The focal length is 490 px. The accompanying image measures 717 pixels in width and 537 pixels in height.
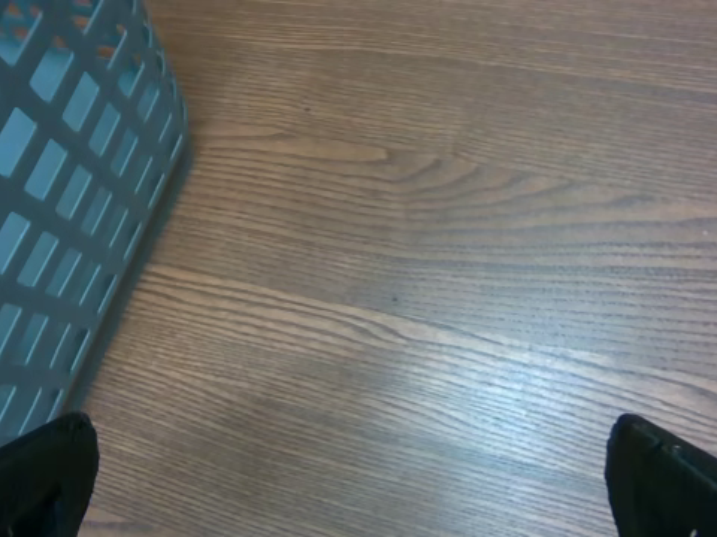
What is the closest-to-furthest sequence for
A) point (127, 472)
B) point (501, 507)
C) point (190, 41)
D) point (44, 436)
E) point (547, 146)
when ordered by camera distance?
point (44, 436) → point (501, 507) → point (127, 472) → point (547, 146) → point (190, 41)

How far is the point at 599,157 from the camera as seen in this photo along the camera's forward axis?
35.0 cm

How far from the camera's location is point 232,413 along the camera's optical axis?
31.1 cm

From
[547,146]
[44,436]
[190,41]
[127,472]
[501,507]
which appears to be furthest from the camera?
[190,41]

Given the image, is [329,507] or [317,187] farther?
[317,187]

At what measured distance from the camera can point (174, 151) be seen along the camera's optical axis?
0.317 m

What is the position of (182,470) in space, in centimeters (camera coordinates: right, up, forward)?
(-11.1, -12.9, 30.3)

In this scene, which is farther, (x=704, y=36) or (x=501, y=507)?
(x=704, y=36)

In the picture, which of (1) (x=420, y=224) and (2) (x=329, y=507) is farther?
(1) (x=420, y=224)

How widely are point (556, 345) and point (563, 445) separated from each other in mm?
60

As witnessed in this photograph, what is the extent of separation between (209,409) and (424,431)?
139mm

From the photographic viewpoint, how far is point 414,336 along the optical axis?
1.047 feet

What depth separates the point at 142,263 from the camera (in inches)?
13.73

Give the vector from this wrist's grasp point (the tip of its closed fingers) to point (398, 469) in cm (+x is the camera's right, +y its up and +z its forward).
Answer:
(2.7, -8.8, 19.9)

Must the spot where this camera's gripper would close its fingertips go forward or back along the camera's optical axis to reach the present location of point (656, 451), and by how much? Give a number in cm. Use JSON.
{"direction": "back", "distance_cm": 2.2}

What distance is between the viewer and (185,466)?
0.996 ft

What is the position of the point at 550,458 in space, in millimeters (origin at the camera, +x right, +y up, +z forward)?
(114, -114, 290)

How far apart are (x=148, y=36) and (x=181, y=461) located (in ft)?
0.831

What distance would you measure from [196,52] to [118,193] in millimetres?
198

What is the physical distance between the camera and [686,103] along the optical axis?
0.358 m

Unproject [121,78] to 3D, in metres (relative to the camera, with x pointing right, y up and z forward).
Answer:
(-0.120, 0.097, 0.242)

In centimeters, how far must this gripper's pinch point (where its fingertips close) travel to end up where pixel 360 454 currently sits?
21.9

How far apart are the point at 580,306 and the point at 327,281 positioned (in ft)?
0.547

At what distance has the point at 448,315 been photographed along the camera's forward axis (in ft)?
1.056

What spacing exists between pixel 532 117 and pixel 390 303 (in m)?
0.178

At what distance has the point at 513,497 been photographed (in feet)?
0.936

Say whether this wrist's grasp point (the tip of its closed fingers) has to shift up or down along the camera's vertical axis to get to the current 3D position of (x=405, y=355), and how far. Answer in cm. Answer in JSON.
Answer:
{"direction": "down", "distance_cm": 2.2}
